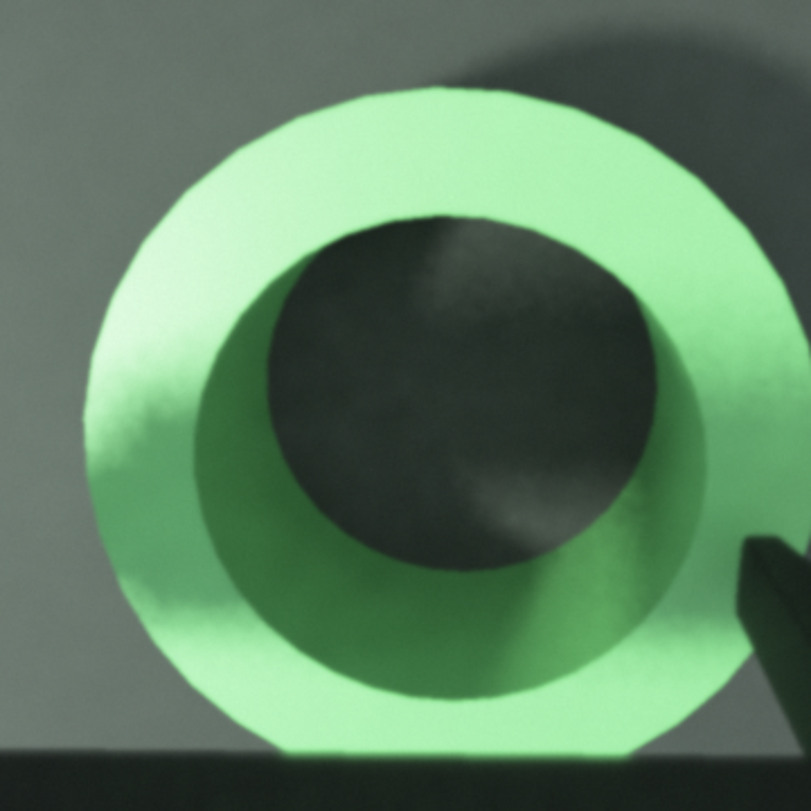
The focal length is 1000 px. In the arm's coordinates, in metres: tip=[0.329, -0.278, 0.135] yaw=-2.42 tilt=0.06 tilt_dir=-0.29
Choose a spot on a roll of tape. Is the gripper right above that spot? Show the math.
Roll of tape: at (363, 613)
Where the gripper would land: (398, 454)
Gap right in the picture: about -0.004 m
Gap up in the picture: about -0.022 m
Picture right, in the arm's axes = (cos(yaw), sin(yaw)) = (cos(-2.42), sin(-2.42)) = (-0.751, -0.661)
Picture up, in the arm's axes = (-sin(yaw), cos(yaw)) = (0.661, -0.751)
Move = gap right * picture right + gap up * picture up = -0.004 * (-0.751, -0.661) + (-0.022) * (0.661, -0.751) = (-0.012, 0.019) m
New position = tip + move = (0.329, -0.278) + (-0.012, 0.019) = (0.317, -0.259) m
Distance to move = sqrt((-0.012)^2 + 0.019^2) = 0.022 m
Lined up (within 0.02 m)? 0.022 >= 0.02, so no
